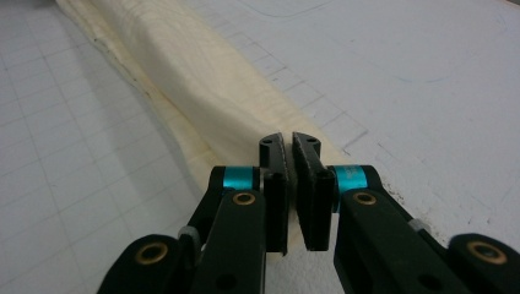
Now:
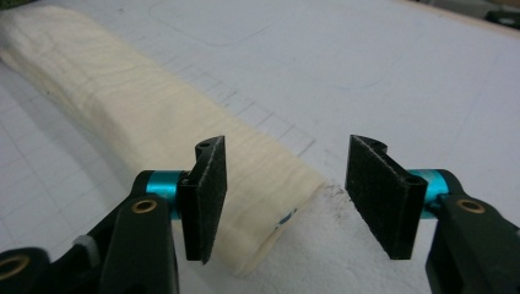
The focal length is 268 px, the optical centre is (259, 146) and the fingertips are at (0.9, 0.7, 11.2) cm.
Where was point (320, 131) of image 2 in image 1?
[374, 122]
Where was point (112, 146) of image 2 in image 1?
[153, 103]
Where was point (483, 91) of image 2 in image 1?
out of view
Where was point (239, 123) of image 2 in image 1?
[286, 100]
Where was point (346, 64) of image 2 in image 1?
[410, 54]
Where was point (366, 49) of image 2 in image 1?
[435, 41]
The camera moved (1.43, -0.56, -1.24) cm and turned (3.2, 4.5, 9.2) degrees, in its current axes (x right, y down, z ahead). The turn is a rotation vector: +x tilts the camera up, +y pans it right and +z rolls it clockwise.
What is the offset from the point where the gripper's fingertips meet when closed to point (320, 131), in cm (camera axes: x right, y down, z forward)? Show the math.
Same point in image 1: (374, 122)
Lens distortion: small
With the camera's turn undone = (374, 122) rotated by (-3.2, -4.5, -9.2) degrees = (346, 122)
Parallax in x = 346 - 320 = 26 px
Pixels from centre = 346 - 259 = 87 px
Depth = (focal length * move right - pixels from centre * move ahead) / parallax = (268 * 1.43 - 87 * (-1.24)) / 26 = (383.24 - (-107.88)) / 26 = 491.12 / 26 = 18.9 cm
Right of the camera = (x - centre x) * depth / focal length = (320 - 259) * 18.9 / 268 = 4.3 cm
Down from the camera = (y - centre y) * depth / focal length = (131 - 146) * 18.9 / 268 = -1.1 cm
Offset = (right, down, depth) - fingertips = (4.3, -1.1, 18.9) - (0.9, 0.7, 11.2) = (3.4, -1.8, 7.7) cm
Would the fingertips close on that exact spot? no
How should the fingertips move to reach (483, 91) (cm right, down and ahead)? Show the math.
Same point in image 1: out of view, so can't triangulate
Estimated depth ~ 22.2 cm
Right of the camera ~ 18.8 cm
Down from the camera ~ -4.7 cm
Offset = (right, down, depth) - fingertips = (18.8, -4.7, 22.2) - (0.9, 0.7, 11.2) = (17.9, -5.4, 11.0) cm
Would the fingertips close on that exact spot? no
